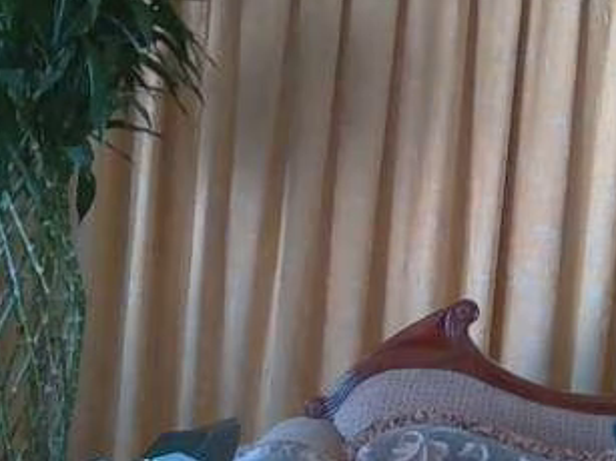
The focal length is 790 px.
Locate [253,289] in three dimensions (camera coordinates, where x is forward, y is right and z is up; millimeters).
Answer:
(2470, -162, -184)

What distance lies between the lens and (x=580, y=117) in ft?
7.316

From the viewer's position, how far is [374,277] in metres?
2.387

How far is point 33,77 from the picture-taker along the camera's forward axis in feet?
5.820

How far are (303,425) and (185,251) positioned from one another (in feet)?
3.037

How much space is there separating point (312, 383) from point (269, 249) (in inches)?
17.05

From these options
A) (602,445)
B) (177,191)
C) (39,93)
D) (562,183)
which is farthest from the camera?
(177,191)

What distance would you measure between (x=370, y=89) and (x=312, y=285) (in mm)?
622

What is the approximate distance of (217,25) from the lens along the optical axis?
2483 mm

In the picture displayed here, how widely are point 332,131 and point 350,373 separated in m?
0.863

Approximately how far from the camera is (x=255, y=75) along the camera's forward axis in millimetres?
2457

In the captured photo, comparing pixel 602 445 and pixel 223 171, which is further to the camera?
pixel 223 171

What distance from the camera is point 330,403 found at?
1817 mm

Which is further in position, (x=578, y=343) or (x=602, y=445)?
(x=578, y=343)

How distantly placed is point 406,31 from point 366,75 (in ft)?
0.580

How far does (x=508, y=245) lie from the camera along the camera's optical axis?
2281mm

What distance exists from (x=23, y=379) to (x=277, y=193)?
918 millimetres

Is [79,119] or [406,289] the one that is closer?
[79,119]

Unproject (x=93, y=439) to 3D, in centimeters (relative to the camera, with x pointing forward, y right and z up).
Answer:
(255.2, -67.2, -66.4)

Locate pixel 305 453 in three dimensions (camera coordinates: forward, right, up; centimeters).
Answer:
(151.8, -0.2, -43.1)

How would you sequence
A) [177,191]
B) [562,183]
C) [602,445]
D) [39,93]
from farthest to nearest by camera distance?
1. [177,191]
2. [562,183]
3. [39,93]
4. [602,445]

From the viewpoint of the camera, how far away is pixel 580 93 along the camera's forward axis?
2232mm

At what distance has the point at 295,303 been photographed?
8.009 ft
